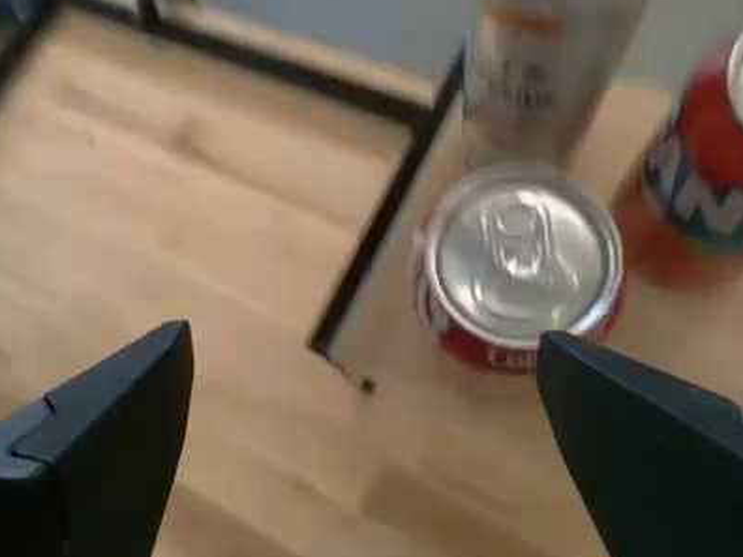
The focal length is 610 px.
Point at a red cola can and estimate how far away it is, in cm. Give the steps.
Pixel: (518, 263)
Opposite edges: (419, 312), (612, 220)
Apparent size = √((612 - 419)² + (312 - 220)²) = 214 px
Actual size ≈ 6.1 cm
Depth = focal length × actual size / apparent size = 610 × 6.1 / 214 = 17.4 cm
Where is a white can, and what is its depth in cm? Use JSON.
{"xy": [560, 14], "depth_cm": 17.3}
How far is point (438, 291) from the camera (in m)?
0.176
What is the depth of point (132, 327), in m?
0.484
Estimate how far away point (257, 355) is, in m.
0.459
